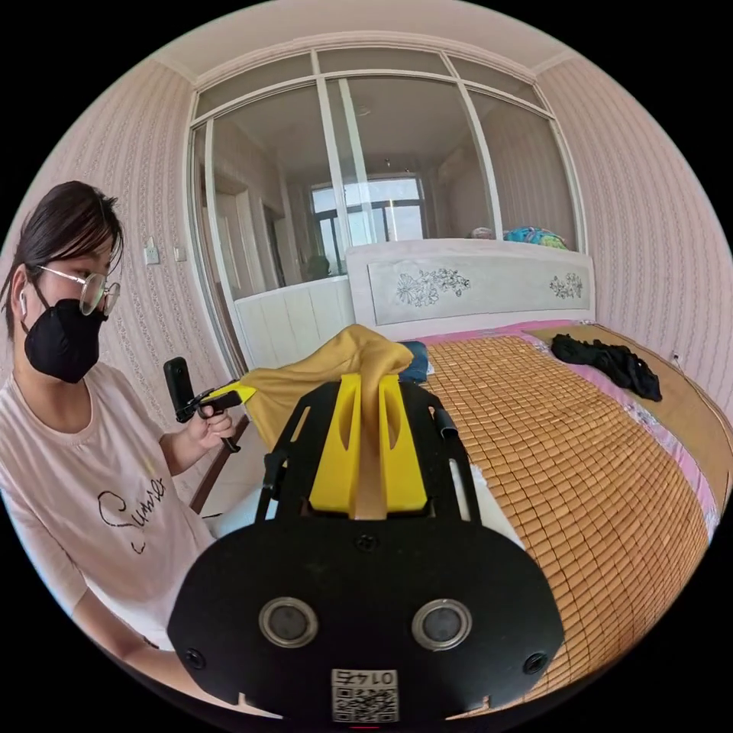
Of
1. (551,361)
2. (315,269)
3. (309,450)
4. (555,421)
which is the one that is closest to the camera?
(309,450)

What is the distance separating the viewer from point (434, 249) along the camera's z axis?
3.436ft

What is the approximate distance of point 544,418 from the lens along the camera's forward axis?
51.5 centimetres

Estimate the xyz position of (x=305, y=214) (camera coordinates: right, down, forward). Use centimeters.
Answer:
(-40.6, -103.4, 114.4)

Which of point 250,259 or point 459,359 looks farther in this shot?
point 250,259

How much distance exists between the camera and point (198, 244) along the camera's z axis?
3.486ft

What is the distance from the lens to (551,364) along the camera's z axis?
76.4 cm

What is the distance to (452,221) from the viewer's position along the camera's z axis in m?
1.151

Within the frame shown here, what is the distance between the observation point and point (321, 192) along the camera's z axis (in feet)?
3.503

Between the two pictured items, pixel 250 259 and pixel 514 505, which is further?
pixel 250 259

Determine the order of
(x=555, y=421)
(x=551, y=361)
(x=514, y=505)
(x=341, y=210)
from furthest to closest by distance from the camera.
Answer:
(x=341, y=210) > (x=551, y=361) > (x=555, y=421) > (x=514, y=505)

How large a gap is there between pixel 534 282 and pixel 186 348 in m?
2.254

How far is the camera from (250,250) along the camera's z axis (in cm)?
121.2

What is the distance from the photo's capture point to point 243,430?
4.874 feet

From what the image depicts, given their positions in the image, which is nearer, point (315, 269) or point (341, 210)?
point (341, 210)

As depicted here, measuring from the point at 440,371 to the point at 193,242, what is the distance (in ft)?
5.751

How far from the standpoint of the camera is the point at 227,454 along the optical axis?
125.0 cm

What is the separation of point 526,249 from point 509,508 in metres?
1.472

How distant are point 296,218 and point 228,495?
1.768 metres

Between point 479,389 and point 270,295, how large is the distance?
1283 mm

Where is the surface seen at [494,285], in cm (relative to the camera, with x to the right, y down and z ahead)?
(76.8, -53.0, 110.3)

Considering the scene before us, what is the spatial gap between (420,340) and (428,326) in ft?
0.328

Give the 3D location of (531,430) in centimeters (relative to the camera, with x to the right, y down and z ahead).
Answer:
(46.7, 16.2, 49.5)
